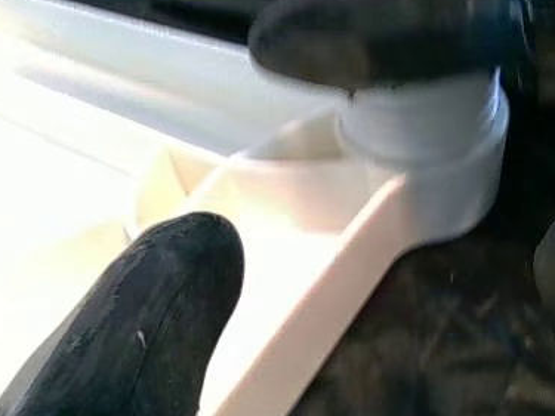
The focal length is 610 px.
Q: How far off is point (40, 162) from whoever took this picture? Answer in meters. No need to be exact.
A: 0.24
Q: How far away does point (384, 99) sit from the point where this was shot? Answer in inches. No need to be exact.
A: 6
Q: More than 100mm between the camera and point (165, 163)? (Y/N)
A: Y
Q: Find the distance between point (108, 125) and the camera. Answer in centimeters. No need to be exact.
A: 22
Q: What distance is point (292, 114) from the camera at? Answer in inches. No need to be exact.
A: 8
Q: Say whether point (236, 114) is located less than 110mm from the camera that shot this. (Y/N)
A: N
